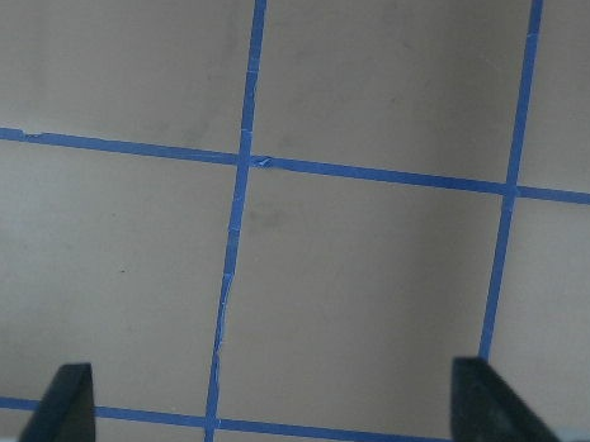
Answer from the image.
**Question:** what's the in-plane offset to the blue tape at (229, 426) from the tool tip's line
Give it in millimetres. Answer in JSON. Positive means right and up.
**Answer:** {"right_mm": -11, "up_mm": -214}

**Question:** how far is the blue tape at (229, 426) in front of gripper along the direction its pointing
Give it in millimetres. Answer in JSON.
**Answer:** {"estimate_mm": 343}

